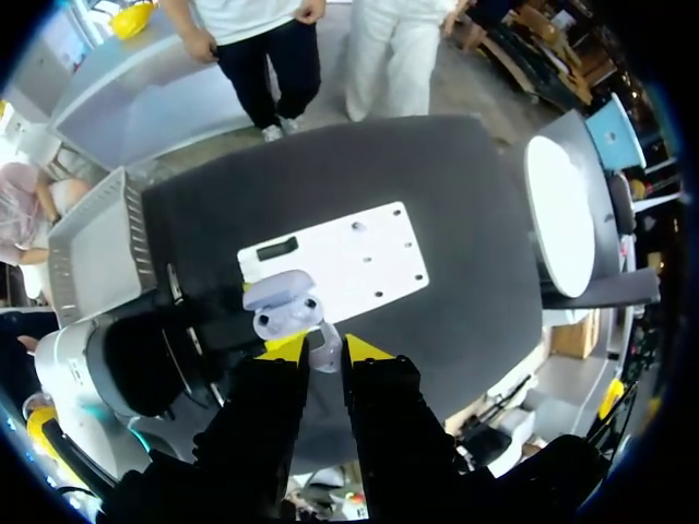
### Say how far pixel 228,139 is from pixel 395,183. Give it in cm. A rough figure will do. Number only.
115

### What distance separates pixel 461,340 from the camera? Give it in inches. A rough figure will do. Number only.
15

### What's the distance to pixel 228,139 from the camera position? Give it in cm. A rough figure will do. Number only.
111

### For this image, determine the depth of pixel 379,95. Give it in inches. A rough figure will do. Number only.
32

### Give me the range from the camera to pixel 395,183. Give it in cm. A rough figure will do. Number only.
40

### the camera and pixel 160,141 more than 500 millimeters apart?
yes

